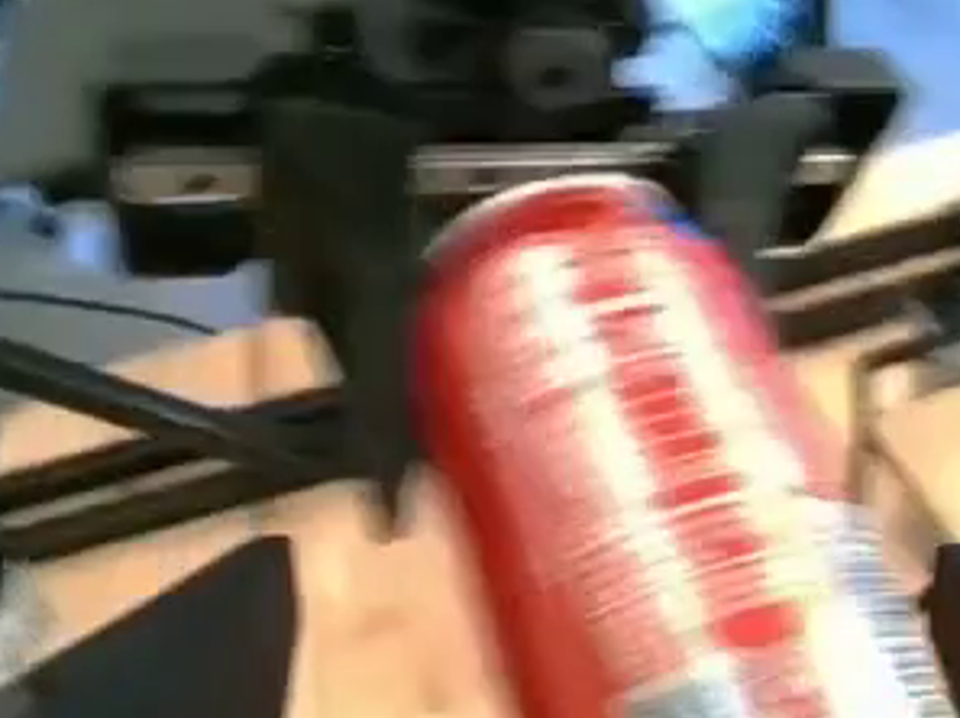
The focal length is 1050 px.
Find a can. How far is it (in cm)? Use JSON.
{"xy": [667, 580], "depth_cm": 14.9}
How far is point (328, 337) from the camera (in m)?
0.217
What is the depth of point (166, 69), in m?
0.198
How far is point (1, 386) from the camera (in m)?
0.566
